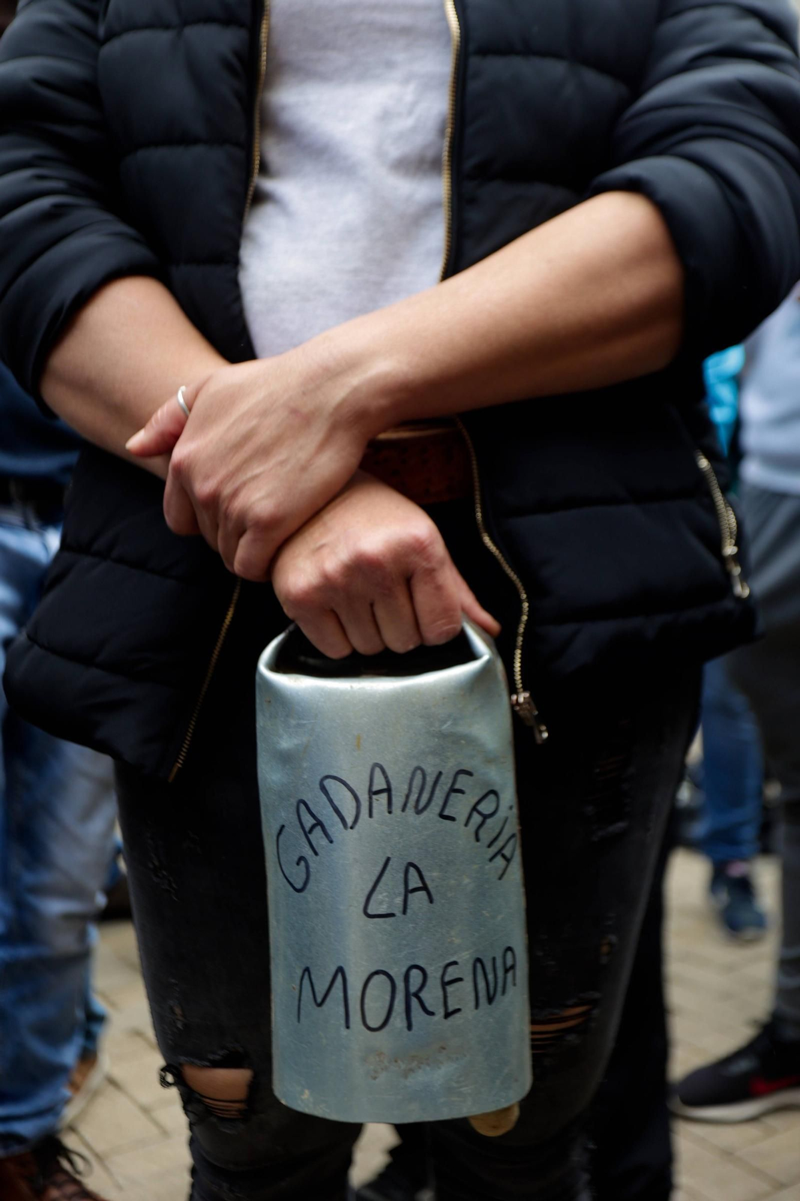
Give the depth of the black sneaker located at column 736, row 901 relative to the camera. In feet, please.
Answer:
10.1 feet
